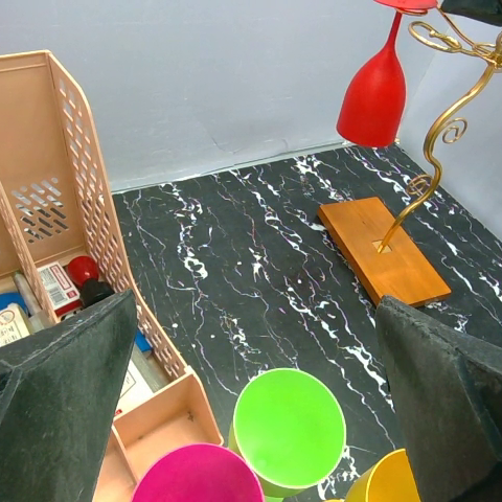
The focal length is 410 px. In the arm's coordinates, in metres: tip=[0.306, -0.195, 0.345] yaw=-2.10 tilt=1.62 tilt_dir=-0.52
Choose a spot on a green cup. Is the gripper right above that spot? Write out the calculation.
Green cup: pixel (289, 424)
Going straight down, the gripper lands at: (206, 452)
Offset right in the picture: about 0.063 m
Offset up in the picture: about 0.030 m
Picture right, in the arm's axes = (cos(yaw), sin(yaw)) = (cos(-2.10), sin(-2.10)) = (-0.505, -0.863)
Picture up, in the arm's axes = (-sin(yaw), cos(yaw)) = (0.863, -0.505)
Move = offset right * picture right + offset up * picture up = 0.063 * (-0.505, -0.863) + 0.030 * (0.863, -0.505) = (-0.006, -0.070) m
Target = tip + move = (0.306, -0.195) + (-0.006, -0.070) = (0.300, -0.265) m
Length of the move = sqrt((-0.006)^2 + (-0.070)^2) = 0.070 m
Lined up (within 0.02 m)? 0.070 >= 0.02, so no
